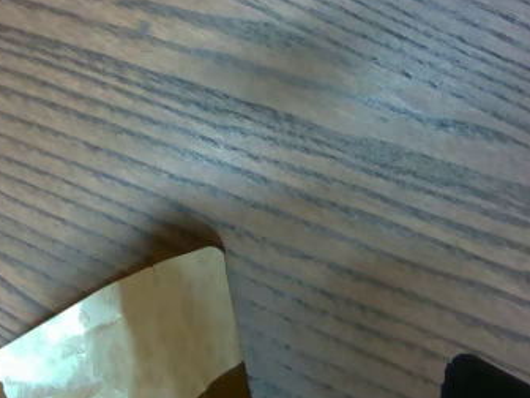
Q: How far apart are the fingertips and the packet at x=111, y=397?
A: 2.3 inches
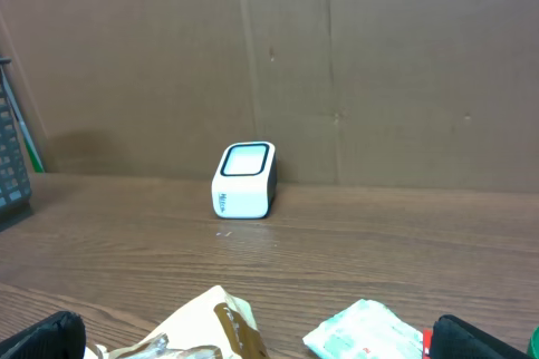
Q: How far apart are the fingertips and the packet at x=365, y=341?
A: 9.0 inches
